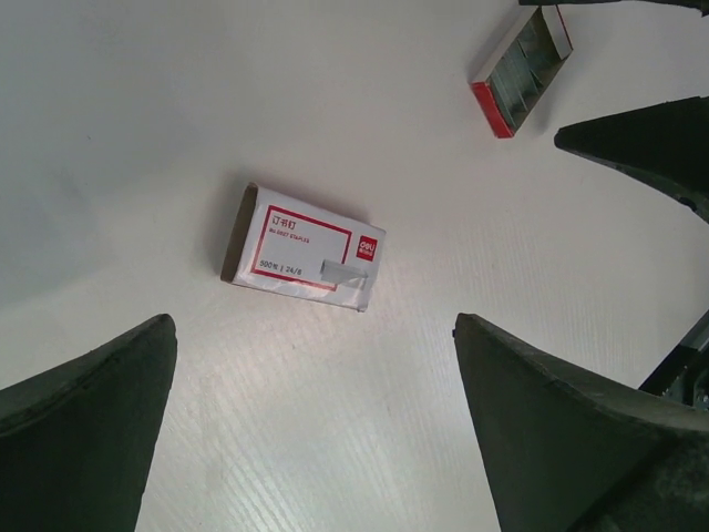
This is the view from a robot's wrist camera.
farther one between the closed red-and-white staple box at x=302, y=247 and the open tray at x=519, y=69	open tray
more remote of the spot at x=212, y=171 and the spot at x=668, y=320	spot at x=668, y=320
nearer to lens (the spot at x=630, y=368 / the spot at x=561, y=274)	spot at x=561, y=274
spatial distance the closed red-and-white staple box at x=302, y=247 to the open tray at x=519, y=69 (m)	0.155
the spot at x=685, y=362 camera range (m)	0.520
the spot at x=702, y=288 camera depth (m)	0.512
3D dist the spot at x=630, y=368 to the spot at x=668, y=320 (m)	0.071
